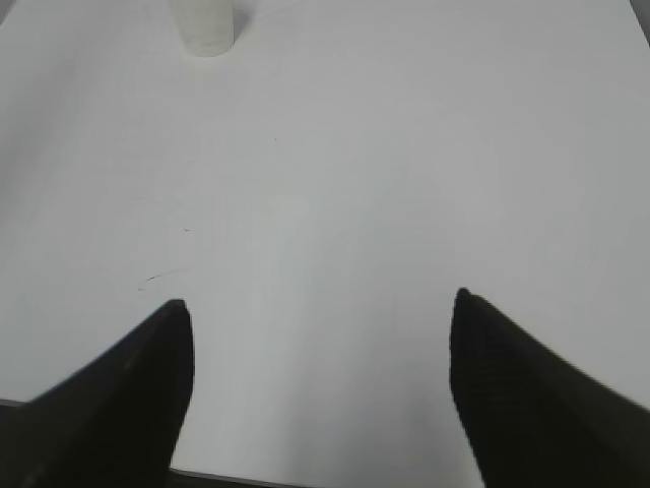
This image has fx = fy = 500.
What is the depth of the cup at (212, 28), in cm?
48.2
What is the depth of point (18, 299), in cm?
34.0
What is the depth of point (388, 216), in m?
0.389
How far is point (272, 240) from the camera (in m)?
0.373
